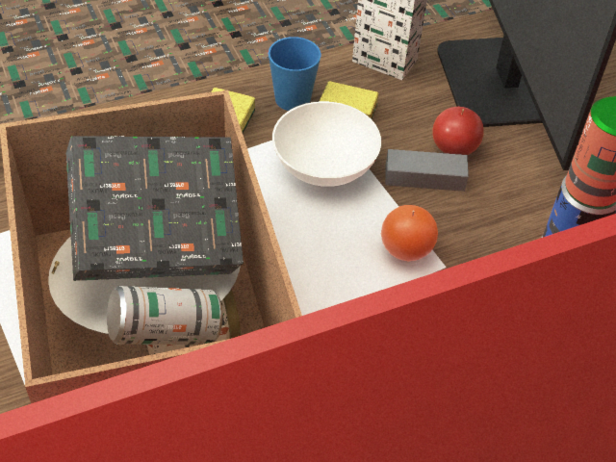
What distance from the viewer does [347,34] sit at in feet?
8.953

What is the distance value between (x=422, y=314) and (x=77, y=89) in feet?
6.371

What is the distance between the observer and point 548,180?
4.929 feet

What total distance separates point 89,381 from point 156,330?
10.7cm

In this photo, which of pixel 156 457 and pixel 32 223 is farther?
pixel 32 223

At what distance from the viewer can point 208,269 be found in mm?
1177

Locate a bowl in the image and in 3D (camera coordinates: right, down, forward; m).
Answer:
[326, 142], at (0.030, -0.142, 1.525)

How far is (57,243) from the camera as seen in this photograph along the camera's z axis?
137.3 cm

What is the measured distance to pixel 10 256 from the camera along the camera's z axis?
1357 millimetres

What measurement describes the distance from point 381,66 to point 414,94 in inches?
3.10

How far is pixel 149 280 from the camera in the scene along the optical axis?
124.0cm

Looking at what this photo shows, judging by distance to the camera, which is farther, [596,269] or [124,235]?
[124,235]

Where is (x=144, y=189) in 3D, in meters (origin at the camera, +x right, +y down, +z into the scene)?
(-0.199, -0.051, 1.153)

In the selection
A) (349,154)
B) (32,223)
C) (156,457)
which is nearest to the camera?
(156,457)

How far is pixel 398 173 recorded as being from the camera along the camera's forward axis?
4.782 ft

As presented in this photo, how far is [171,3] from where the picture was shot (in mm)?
2787

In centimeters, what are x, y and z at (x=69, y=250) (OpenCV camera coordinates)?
(-31.9, 2.6, 126.8)

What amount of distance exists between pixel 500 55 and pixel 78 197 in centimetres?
83.4

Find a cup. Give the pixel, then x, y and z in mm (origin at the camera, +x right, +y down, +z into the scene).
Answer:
(294, 82), at (-22, -239, 1521)
